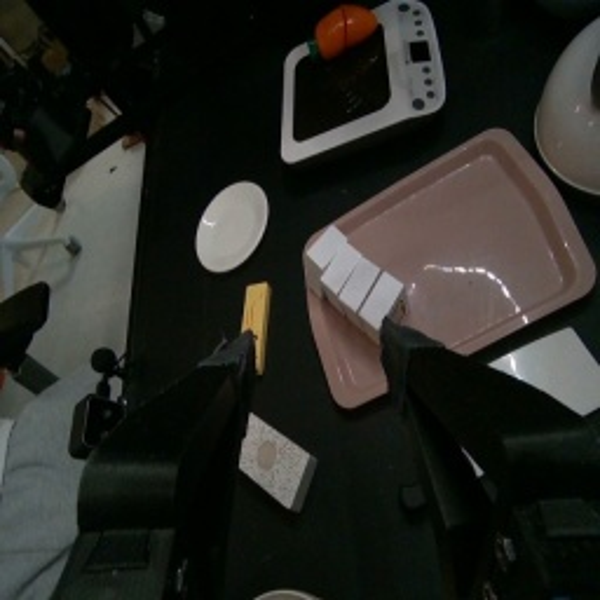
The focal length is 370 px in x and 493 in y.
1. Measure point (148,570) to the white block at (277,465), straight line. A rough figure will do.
0.28 m
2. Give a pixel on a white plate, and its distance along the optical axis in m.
(235,223), 0.48 m
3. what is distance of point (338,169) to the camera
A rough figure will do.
0.45 m
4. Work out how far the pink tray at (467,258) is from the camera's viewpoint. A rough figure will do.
0.33 m
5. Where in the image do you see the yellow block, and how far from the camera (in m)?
(254,317), 0.40 m
